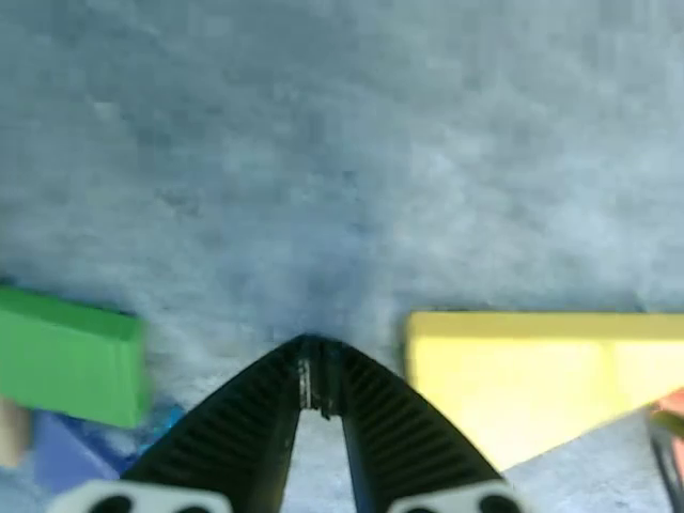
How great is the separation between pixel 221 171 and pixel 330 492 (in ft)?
0.38

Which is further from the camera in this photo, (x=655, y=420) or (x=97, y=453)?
(x=97, y=453)

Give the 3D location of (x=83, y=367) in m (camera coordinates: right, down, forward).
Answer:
(-0.065, 0.027, 0.117)

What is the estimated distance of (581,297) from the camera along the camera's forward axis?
104mm

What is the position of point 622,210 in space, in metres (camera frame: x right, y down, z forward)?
(0.051, -0.009, 0.091)

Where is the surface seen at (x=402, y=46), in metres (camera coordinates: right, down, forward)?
(0.008, -0.034, 0.077)

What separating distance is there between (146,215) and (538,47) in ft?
0.26

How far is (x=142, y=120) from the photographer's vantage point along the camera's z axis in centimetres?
8.8

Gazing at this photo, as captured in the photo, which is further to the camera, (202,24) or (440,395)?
(440,395)

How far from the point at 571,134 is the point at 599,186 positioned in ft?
0.04

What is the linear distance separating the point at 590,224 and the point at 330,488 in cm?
11.7

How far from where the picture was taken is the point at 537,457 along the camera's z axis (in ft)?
0.46

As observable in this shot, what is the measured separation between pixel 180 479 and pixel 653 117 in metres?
0.10

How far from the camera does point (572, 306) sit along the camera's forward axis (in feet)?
0.35

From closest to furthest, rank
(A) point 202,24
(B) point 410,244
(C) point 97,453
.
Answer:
(A) point 202,24
(B) point 410,244
(C) point 97,453

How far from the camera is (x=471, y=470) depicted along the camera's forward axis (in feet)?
0.27

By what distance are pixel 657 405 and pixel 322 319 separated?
0.267 ft

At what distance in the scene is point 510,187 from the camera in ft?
0.30

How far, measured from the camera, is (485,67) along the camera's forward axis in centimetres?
7.8

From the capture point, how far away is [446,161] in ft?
0.29

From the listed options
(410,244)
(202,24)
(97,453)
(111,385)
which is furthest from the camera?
(97,453)

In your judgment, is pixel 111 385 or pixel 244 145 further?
pixel 111 385

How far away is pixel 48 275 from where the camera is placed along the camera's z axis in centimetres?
11.3
